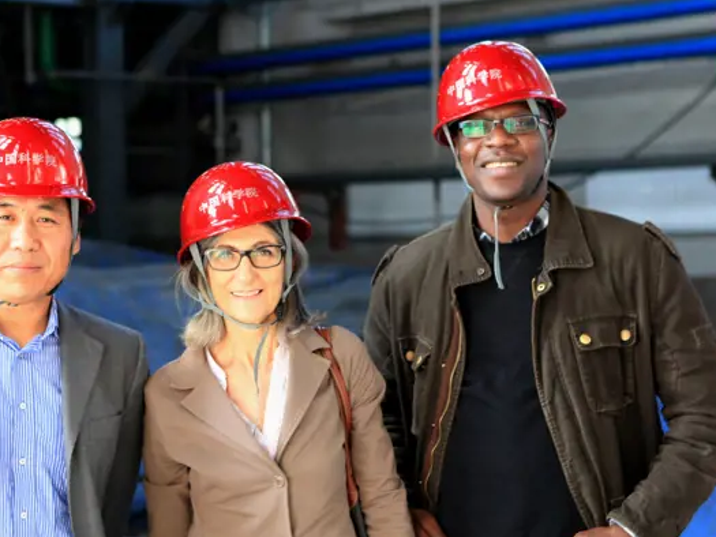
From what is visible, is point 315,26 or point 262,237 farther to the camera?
point 315,26

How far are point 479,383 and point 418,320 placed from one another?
19 cm

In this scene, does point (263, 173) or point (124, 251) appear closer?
point (263, 173)

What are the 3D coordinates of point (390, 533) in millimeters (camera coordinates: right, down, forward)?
(58, 477, 2714)

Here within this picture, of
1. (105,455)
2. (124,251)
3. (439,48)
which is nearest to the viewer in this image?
(105,455)

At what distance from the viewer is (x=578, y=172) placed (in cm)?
1191

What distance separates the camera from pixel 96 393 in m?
2.65

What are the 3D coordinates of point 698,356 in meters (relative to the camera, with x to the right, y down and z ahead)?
(0.63, 0.16, 2.78)

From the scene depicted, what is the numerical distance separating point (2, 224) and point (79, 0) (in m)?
11.4

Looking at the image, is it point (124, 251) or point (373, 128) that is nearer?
point (124, 251)

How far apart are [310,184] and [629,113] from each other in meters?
3.15

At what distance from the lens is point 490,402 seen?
9.19 feet

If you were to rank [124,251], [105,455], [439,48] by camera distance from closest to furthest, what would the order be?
[105,455], [124,251], [439,48]

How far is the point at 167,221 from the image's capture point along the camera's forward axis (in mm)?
15343

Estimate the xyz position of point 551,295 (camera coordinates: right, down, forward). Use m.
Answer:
(0.36, 0.05, 2.80)

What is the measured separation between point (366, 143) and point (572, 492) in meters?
11.7

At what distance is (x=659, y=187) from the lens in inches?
475

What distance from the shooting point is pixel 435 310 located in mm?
2867

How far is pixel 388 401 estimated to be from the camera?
302cm

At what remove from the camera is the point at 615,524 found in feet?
8.87

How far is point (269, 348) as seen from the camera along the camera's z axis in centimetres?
279

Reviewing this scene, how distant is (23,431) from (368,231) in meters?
11.6

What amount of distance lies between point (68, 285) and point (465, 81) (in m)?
6.31
